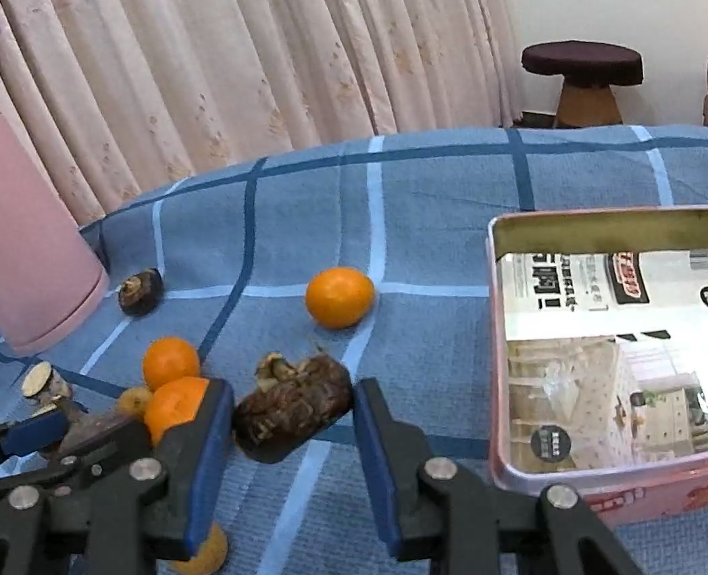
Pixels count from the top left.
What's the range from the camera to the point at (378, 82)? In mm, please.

approximately 1364 mm

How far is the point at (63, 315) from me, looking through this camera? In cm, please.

approximately 32.0 cm

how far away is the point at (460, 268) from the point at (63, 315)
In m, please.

approximately 0.347 m

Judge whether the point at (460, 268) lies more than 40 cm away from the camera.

nope

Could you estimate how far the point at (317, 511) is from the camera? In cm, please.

approximately 15.8 cm

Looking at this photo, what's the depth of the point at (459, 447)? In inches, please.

approximately 6.8 in

